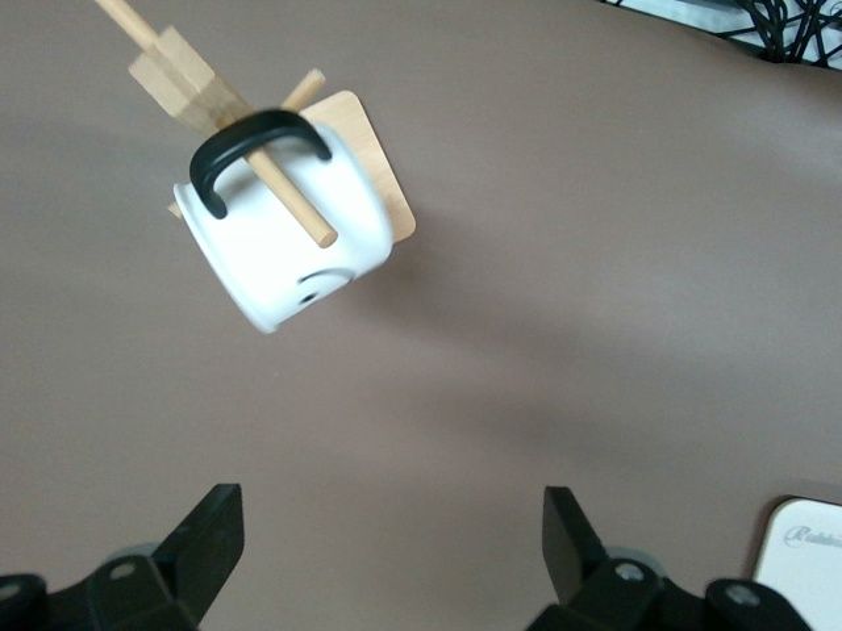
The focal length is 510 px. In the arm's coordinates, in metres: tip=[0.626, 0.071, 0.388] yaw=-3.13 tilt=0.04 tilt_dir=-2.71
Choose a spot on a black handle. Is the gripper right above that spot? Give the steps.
Black handle: pixel (267, 125)
Spot straight below the gripper: (402, 352)
Offset right in the picture ≈ -0.052 m
Offset up in the picture ≈ 0.144 m
Picture right, in the arm's axes = (cos(yaw), sin(yaw)) = (cos(-3.13), sin(-3.13)) = (-1.000, -0.012)
Picture up, in the arm's axes = (-sin(yaw), cos(yaw)) = (0.012, -1.000)
Move = offset right × picture right + offset up × picture up = -0.052 × (-1.000, -0.012) + 0.144 × (0.012, -1.000) = (0.054, -0.143) m
Target = tip + move = (0.626, 0.071) + (0.054, -0.143) = (0.680, -0.072) m
Length of the move = √(0.054² + (-0.143)²) = 0.153 m
Lined up (within 0.02 m)? 0.153 ≥ 0.02, so no
